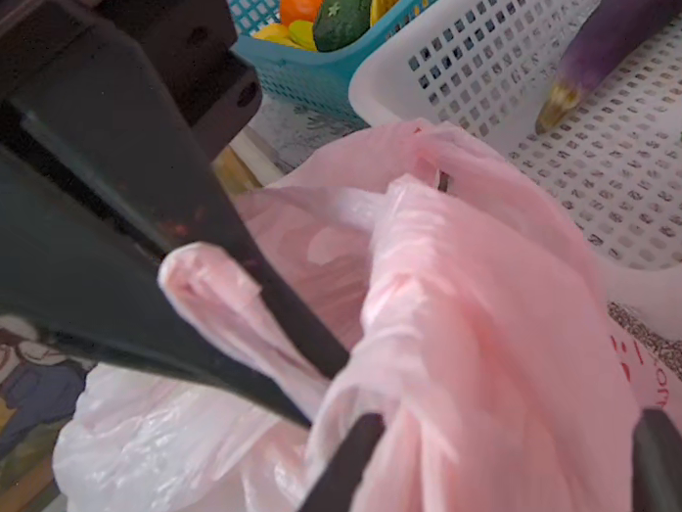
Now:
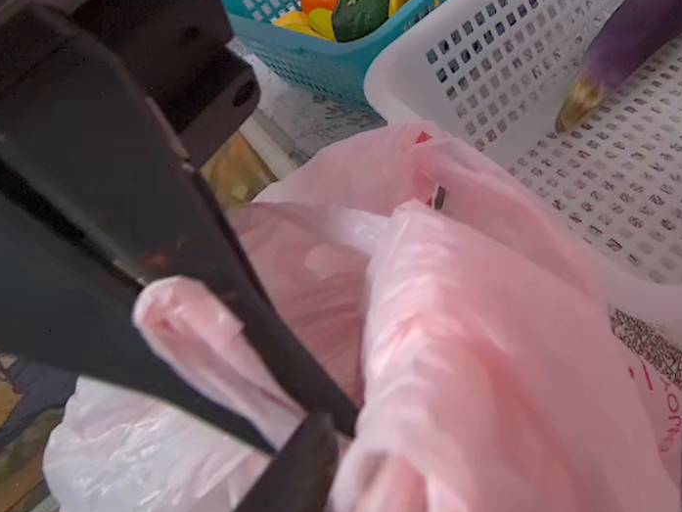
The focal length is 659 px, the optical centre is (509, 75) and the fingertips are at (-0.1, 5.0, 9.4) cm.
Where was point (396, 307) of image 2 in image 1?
[394, 263]
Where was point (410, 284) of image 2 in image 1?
[407, 244]
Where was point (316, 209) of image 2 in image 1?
[318, 191]
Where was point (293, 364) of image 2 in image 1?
[308, 331]
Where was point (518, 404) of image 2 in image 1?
[504, 362]
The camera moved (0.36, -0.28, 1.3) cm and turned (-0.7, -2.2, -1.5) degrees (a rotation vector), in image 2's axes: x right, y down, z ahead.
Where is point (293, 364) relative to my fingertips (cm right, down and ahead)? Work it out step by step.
In image 1: (308, 331)
Lens distortion: small
Corrected for the turn = (308, 331) rotated by (0.7, 2.2, 1.5) degrees = (330, 314)
Disparity in y = 314 - 364 = -50 px
Pixels from centre = 314 - 75 = 239 px
Depth = (focal length * move down - pixels from centre * move ahead) / disparity = (659 * (-0.28) - 239 * 1.3) / (-50) = (-184.52 - 310.7) / (-50) = -495.22 / (-50) = 9.9 cm
Right of the camera ~ -3.3 cm
Down from the camera ~ 4.1 cm
From the fingertips = (right, down, depth) - fingertips = (-3.3, 4.1, 9.9) - (-0.1, 5.0, 9.4) = (-3.2, -0.9, 0.5) cm
Would the fingertips close on that exact spot? maybe
